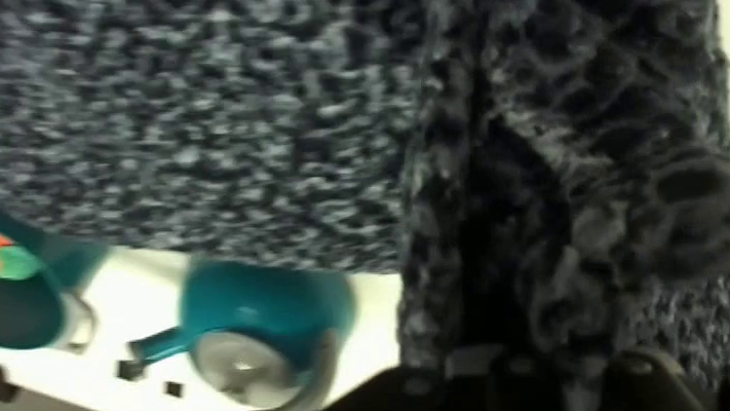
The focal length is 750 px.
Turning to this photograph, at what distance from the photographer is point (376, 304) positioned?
530 millimetres

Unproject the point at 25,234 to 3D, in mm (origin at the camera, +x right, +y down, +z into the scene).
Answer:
(-199, 18, 450)

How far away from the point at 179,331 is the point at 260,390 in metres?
0.067

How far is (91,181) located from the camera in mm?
385

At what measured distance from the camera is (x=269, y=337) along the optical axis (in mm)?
457

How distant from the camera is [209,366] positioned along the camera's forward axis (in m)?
0.473

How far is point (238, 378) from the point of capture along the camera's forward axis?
470 mm

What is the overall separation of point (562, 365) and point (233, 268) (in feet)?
1.210

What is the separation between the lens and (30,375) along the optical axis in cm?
67.9

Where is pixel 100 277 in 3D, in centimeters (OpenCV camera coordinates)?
(-19.8, 5.5, 56.8)

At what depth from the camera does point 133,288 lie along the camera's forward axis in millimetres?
569

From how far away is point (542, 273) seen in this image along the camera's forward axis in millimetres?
134
